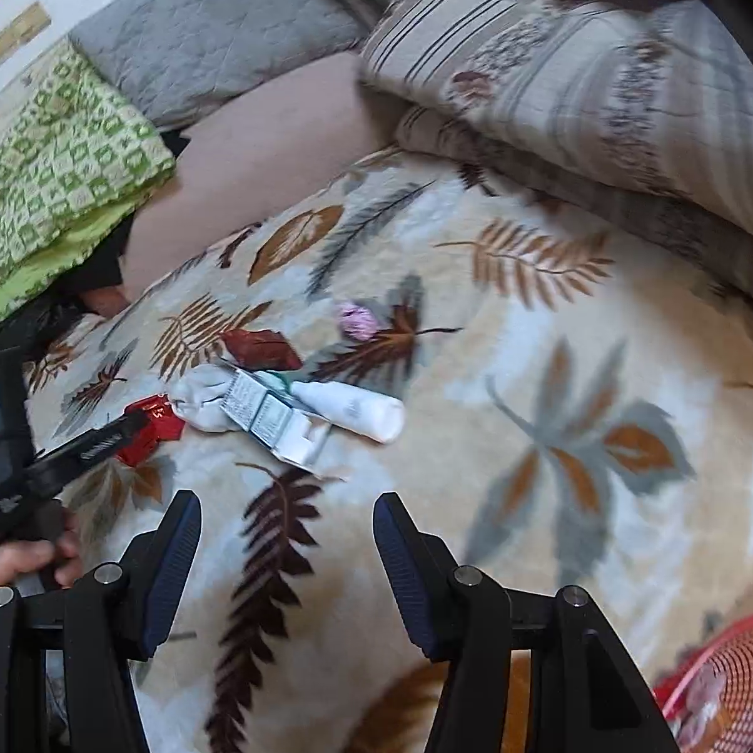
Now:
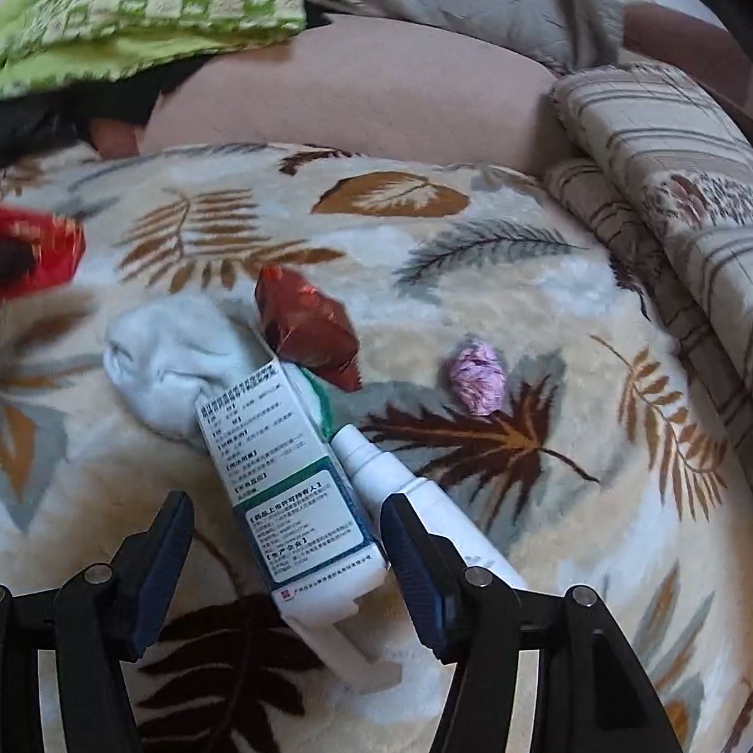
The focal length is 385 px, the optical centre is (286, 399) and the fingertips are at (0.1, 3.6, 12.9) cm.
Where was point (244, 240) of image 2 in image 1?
[218, 325]
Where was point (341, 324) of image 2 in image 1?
[269, 340]
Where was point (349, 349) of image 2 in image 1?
[284, 349]
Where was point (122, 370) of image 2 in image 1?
[183, 408]
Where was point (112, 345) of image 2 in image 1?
[173, 401]
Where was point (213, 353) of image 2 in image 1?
[218, 384]
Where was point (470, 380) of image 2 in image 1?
[349, 325]
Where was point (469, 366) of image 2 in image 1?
[345, 318]
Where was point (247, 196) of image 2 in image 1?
[208, 297]
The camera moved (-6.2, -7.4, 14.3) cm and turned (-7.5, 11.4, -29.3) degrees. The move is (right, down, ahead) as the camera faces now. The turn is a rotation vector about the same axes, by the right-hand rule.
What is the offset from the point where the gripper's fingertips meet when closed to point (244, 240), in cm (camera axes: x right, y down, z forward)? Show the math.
Match in image 1: (218, 325)
Lens distortion: small
Without the rotation = (218, 325) rotated by (7.5, -11.4, 29.3) degrees = (198, 222)
Disparity in x = 198 - 244 = -46 px
Pixels from centre = 198 - 286 = -88 px
Depth = (focal length * move right - pixels from centre * move ahead) / disparity = (385 * (-6.2) - (-88) * 14.3) / (-46) = (-2387 - (-1258.4)) / (-46) = -1128.6 / (-46) = 24.5 cm
Right of the camera ≈ -2.9 cm
Down from the camera ≈ -10.9 cm
From the fingertips = (right, down, depth) - fingertips = (-2.9, -10.9, 24.5) - (0.1, 3.6, 12.9) = (-3.0, -14.5, 11.6) cm
Between the fingers? no
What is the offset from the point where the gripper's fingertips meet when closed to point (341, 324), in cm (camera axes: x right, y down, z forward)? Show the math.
Match in image 1: (269, 340)
Lens distortion: small
Without the rotation = (269, 340) rotated by (7.5, -11.4, 29.3) degrees = (238, 267)
Disparity in x = 238 - 341 = -103 px
Pixels from centre = 238 - 286 = -48 px
Depth = (focal length * move right - pixels from centre * move ahead) / disparity = (385 * (-6.2) - (-48) * 14.3) / (-103) = (-2387 - (-686.4)) / (-103) = -1700.6 / (-103) = 16.5 cm
Right of the camera = (x - centre x) * depth / focal length = (341 - 286) * 16.5 / 385 = 2.4 cm
Down from the camera = (y - centre y) * depth / focal length = (324 - 399) * 16.5 / 385 = -3.2 cm
From the fingertips = (right, down, depth) - fingertips = (2.4, -3.2, 16.5) - (0.1, 3.6, 12.9) = (2.3, -6.8, 3.6) cm
Between the fingers? no
